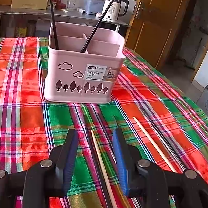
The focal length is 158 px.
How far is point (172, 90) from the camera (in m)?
0.475
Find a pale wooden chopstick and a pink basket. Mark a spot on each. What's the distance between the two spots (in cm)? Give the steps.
Pale wooden chopstick: pixel (108, 187), depth ≈ 19.1 cm
Pink basket: pixel (84, 68), depth ≈ 28.7 cm
Gap in the image plane ≈ 18.0 cm
Depth gap = 28.7 - 19.1 = 9.6 cm
Distance = √(gap in the image plane² + depth gap²) = √(18.0² + 9.6²) = 20.4 cm
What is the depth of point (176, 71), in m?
2.922
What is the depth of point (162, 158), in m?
0.252
